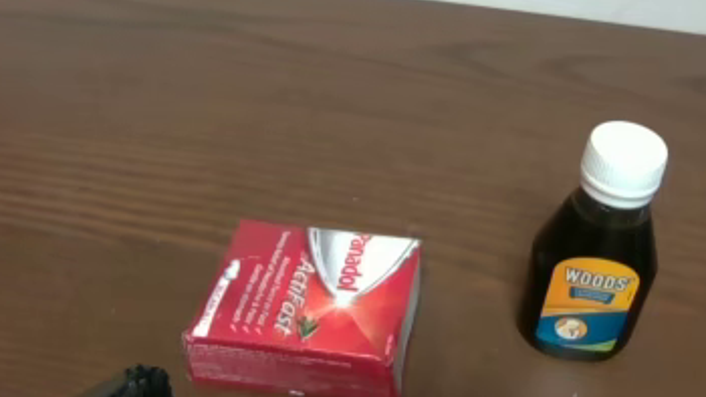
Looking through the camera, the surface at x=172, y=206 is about 15.0 in away.
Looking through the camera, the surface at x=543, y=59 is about 20.2 in away.
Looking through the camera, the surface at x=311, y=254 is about 11.8 in away.
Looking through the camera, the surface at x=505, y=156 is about 16.2 in away.
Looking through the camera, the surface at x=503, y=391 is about 11.1 in away.
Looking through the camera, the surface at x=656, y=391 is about 10.9 in away.
